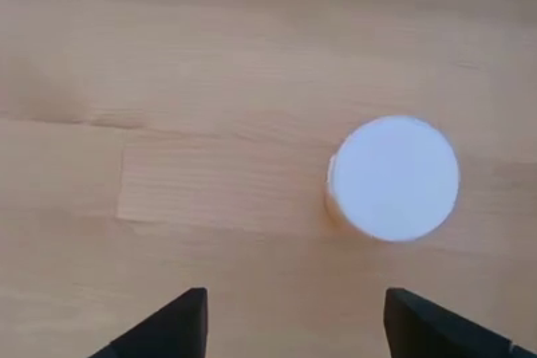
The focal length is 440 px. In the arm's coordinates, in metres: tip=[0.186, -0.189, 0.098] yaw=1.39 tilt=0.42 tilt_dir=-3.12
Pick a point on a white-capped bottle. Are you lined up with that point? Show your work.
White-capped bottle: pixel (395, 179)
Spot straight below the gripper: (303, 279)
Error right in the picture ≈ 0.032 m
Error up in the picture ≈ 0.039 m
Picture right, in the arm's axes = (cos(yaw), sin(yaw)) = (cos(1.39), sin(1.39)) = (0.180, 0.984)
Picture up, in the arm's axes = (-sin(yaw), cos(yaw)) = (-0.984, 0.180)
Move = error right · picture right + error up · picture up = 0.032 · (0.180, 0.984) + 0.039 · (-0.984, 0.180) = (-0.033, 0.039) m
Target = tip + move = (0.186, -0.189) + (-0.033, 0.039) = (0.153, -0.150) m
Length of the move = √((-0.033)² + 0.039²) = 0.051 m
Lined up (within 0.02 m)? 0.051 ≥ 0.02, so no
